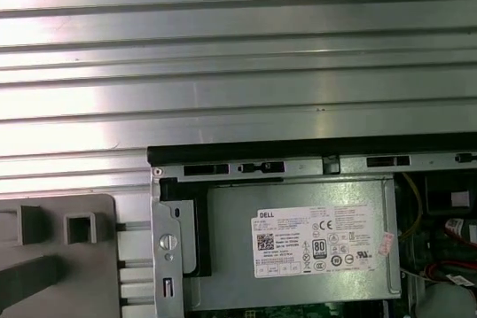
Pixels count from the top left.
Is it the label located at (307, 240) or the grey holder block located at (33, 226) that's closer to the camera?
The label.
